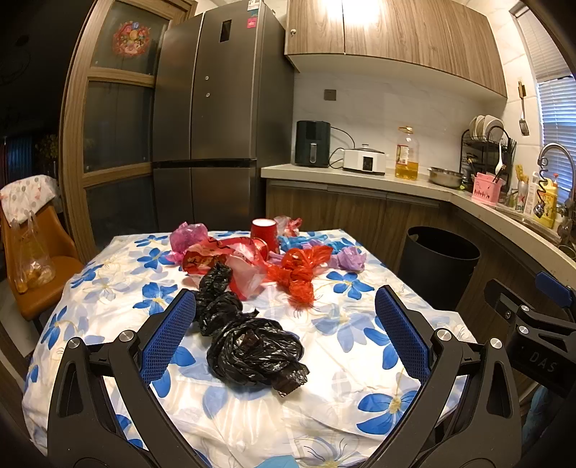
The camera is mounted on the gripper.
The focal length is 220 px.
Could you estimate how far point column 185, row 114 is from the camera? I need it in metres.
Answer:
Depth: 0.966 m.
Depth of point column 472, row 252 from the viewer? I need it in metres.
Answer:
About 0.432 m from the camera.
Could you figure out which of point column 347, row 127 and point column 248, row 93 is farther away?
Answer:
Point column 347, row 127 is further away.
Is point column 181, row 223 nearer the camera than point column 247, row 184, or is it the reverse?
Answer:
Going with point column 247, row 184.
Depth estimate for point column 271, row 276, please. I need it in metres.
Answer:
Looks like 0.399 m.
